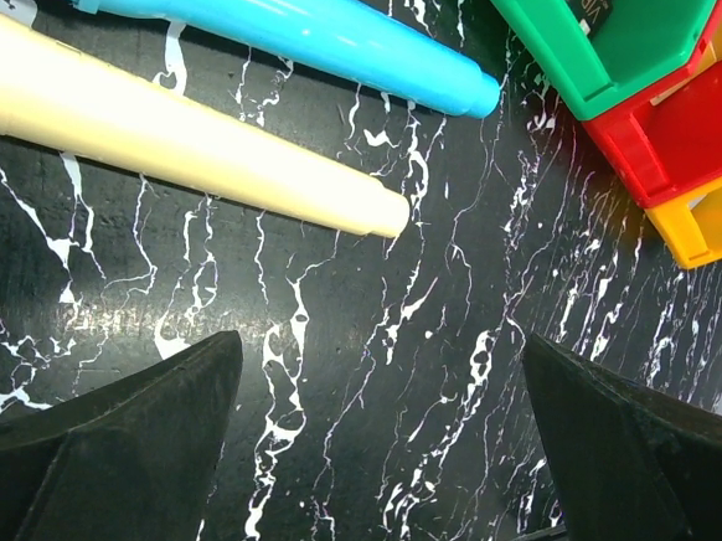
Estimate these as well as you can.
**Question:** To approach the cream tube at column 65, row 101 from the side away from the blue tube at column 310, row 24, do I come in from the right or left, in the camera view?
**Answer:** Left.

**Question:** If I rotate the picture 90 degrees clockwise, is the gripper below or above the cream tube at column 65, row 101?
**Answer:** Below.

